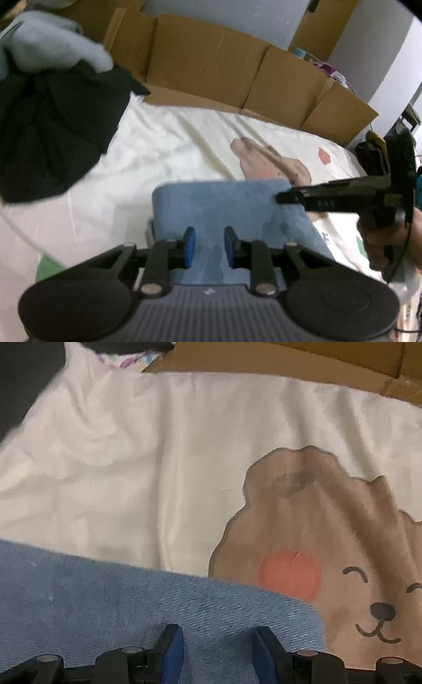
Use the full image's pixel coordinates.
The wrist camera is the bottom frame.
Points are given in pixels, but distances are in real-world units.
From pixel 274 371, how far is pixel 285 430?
5.51 inches

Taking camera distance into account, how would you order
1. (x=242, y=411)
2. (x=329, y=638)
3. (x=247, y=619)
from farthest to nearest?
(x=242, y=411) > (x=329, y=638) > (x=247, y=619)

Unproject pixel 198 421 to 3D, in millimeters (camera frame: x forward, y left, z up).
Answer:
(336, 11, 80)

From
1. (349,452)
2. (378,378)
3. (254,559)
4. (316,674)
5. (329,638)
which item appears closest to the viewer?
(316,674)

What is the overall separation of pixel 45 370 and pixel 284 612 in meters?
0.327

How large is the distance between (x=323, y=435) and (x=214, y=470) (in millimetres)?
93

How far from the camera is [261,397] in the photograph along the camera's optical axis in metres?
0.350

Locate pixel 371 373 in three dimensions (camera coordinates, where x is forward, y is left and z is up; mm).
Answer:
(403, -180, 163)

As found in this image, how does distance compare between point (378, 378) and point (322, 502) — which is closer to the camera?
point (322, 502)

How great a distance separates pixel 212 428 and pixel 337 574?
16.8 cm

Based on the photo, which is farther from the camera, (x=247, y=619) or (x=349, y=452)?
(x=349, y=452)

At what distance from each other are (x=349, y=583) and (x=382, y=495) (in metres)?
0.070

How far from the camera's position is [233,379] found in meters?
0.378

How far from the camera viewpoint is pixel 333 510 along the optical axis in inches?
10.00

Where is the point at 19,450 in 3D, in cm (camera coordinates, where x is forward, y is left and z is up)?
(33.4, 17.9, 6.1)

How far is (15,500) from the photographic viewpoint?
0.302m

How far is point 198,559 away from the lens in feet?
0.803

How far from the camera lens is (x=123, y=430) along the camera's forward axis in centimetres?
34.1

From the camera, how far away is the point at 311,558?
23.4 centimetres

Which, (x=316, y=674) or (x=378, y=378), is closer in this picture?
(x=316, y=674)

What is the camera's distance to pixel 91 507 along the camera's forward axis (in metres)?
0.288

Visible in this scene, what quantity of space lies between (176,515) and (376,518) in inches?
5.28

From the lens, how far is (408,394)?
0.367 metres
